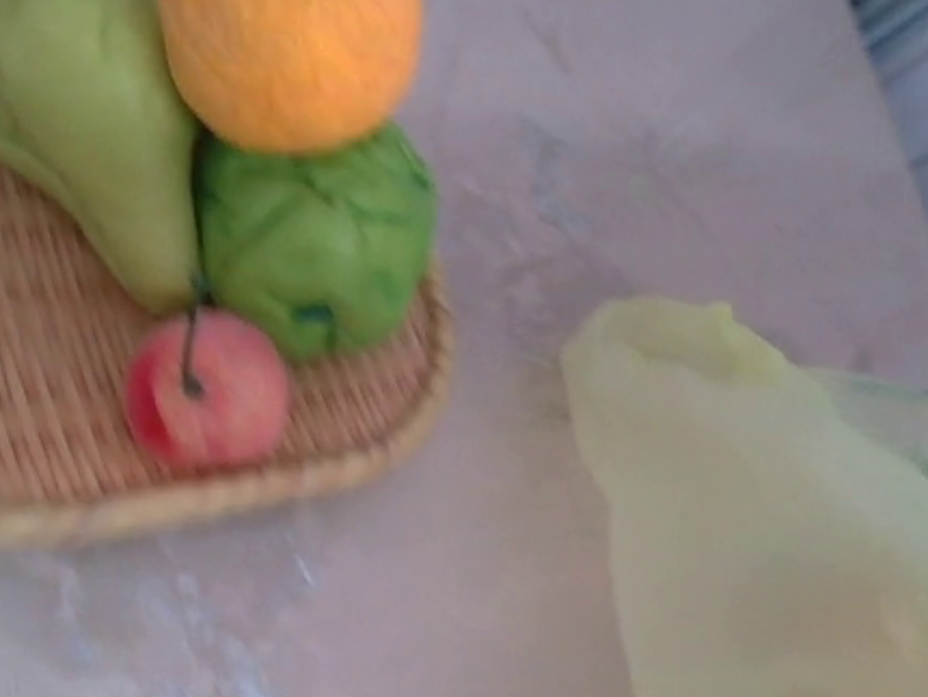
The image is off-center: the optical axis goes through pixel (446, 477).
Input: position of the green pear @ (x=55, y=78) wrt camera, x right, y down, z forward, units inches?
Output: [-3.6, -3.7, 7.7]
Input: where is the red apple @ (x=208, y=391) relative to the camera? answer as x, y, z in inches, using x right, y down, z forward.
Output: [-2.4, -0.9, 8.4]
